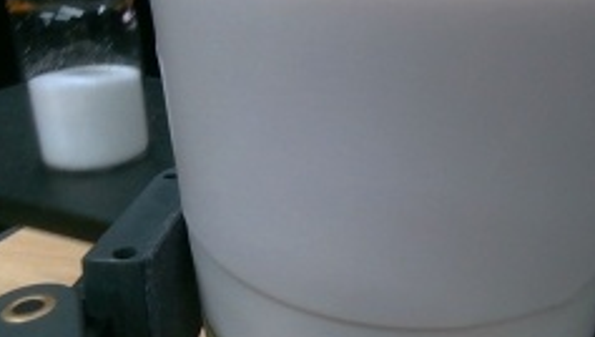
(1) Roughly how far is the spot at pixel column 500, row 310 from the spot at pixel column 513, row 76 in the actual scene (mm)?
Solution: 28 millimeters
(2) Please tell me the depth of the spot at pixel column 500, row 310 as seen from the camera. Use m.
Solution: 0.060 meters
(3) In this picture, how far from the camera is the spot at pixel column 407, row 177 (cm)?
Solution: 5.1 centimeters
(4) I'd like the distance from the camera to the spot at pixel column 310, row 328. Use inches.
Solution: 2.5 inches
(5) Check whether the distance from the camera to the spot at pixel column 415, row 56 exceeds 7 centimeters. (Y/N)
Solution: N
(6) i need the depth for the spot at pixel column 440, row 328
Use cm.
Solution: 6.0 centimeters
